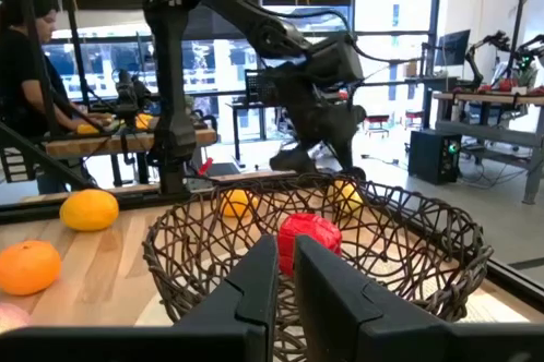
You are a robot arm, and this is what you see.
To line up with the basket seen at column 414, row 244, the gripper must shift right.
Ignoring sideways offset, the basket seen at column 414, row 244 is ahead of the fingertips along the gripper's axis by 33 centimeters.
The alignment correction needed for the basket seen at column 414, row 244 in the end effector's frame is 20 centimeters to the right and 17 centimeters down.
